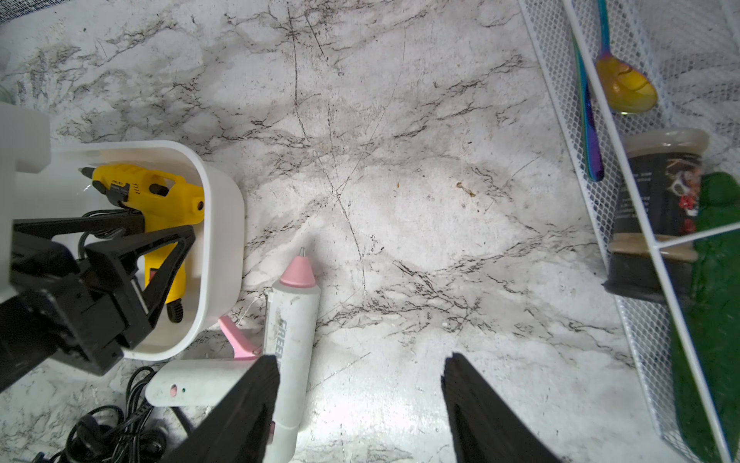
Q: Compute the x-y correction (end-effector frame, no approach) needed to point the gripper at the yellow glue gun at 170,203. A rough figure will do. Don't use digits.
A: Seventeen centimetres left; zero centimetres up.
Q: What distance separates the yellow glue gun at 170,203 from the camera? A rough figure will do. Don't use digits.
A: Twenty-three centimetres.
